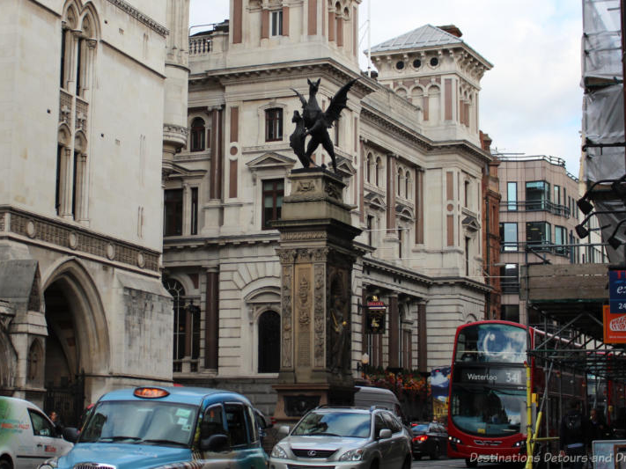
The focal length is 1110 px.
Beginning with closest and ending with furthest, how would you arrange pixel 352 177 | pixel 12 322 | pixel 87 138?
pixel 12 322 < pixel 87 138 < pixel 352 177

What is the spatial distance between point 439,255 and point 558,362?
39519mm

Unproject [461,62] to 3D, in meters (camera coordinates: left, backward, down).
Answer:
(-9.35, -69.93, -10.79)

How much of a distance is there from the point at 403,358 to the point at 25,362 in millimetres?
36725

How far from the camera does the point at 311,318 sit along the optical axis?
27.5m

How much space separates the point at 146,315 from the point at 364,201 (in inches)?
874

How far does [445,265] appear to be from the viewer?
66.7 metres

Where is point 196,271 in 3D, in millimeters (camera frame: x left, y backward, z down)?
(5659, -54294, 1801)

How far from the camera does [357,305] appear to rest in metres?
54.3

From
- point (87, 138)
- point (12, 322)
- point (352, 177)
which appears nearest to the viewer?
point (12, 322)

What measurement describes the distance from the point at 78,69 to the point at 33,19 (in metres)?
3.22

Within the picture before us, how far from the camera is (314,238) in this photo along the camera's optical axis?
2770cm

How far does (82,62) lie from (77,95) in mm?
1164

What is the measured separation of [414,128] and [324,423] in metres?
47.4

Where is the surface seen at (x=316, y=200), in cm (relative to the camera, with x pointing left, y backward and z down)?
(-9, -2772, -85)

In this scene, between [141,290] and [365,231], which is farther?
[365,231]

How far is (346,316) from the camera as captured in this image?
94.0 ft

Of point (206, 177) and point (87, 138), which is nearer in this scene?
point (87, 138)

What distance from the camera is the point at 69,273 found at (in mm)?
35277

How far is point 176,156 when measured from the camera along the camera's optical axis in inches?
2217

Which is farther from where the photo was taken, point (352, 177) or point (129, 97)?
point (352, 177)

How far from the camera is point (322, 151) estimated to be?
2029 inches

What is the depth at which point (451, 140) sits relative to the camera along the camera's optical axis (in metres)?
67.8
